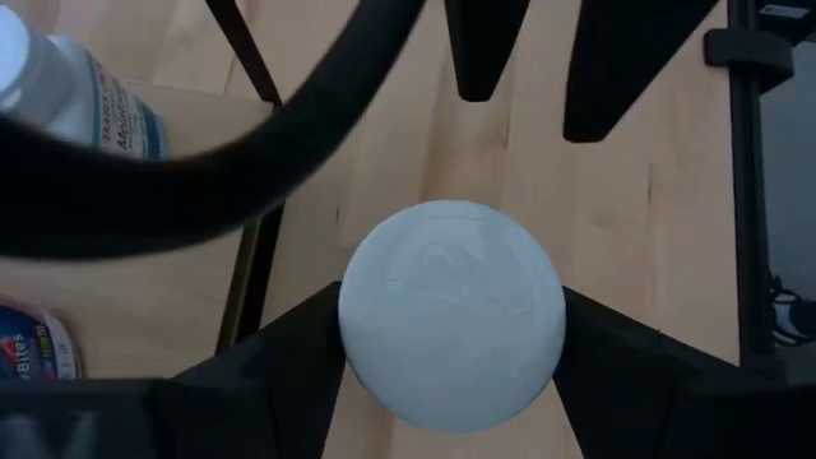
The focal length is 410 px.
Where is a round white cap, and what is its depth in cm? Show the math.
Pixel: (454, 314)
Edge pixels: (370, 233), (535, 398)
Apparent span = sqrt((535 - 370)^2 + (398 - 233)^2) = 233 px
Actual span: about 4.9 cm
Distance from the camera = focal length * actual span / apparent span = 410 * 4.9 / 233 = 8.6 cm
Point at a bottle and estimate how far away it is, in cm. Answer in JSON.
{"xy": [64, 96], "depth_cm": 13.6}
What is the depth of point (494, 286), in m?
0.087
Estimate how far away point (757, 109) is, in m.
0.278
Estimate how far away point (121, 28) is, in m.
0.270
